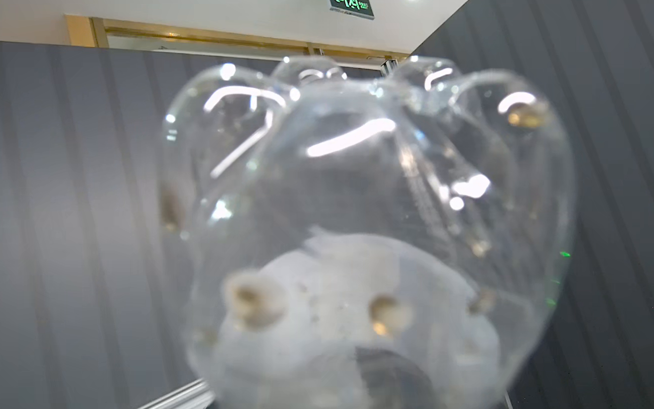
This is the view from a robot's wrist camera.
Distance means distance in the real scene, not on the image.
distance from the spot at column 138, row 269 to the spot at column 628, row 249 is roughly 29.1 inches
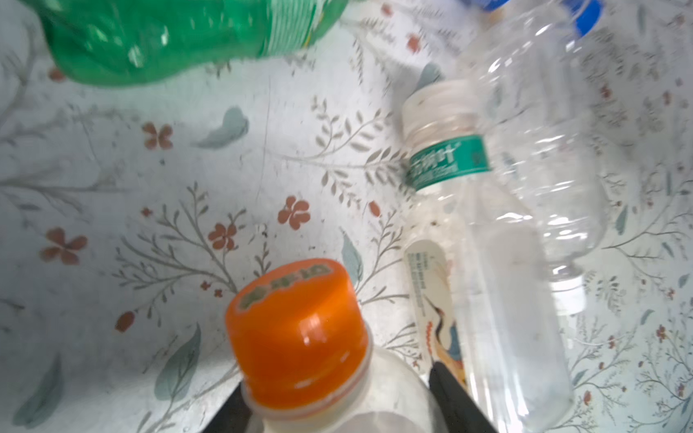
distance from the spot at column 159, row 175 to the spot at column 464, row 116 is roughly 5.9 inches
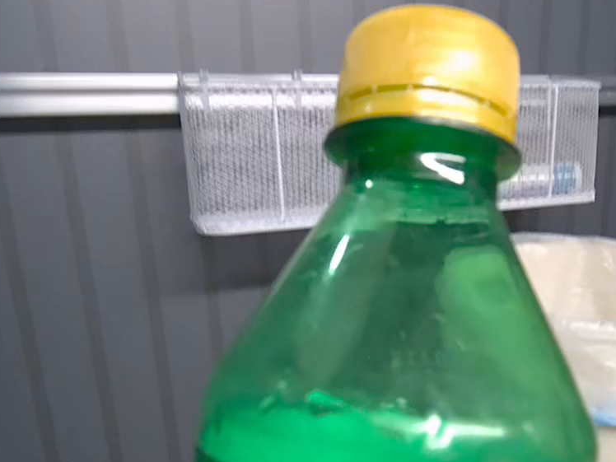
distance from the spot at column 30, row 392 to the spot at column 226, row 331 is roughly 7.5 inches
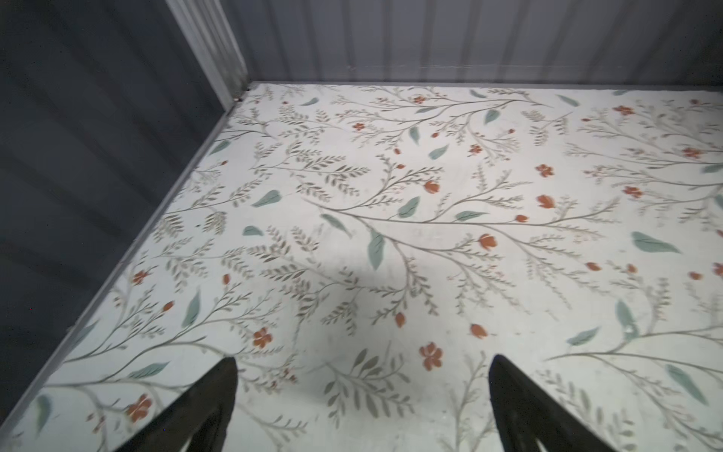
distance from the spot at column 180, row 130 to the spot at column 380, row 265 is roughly 14.1 inches
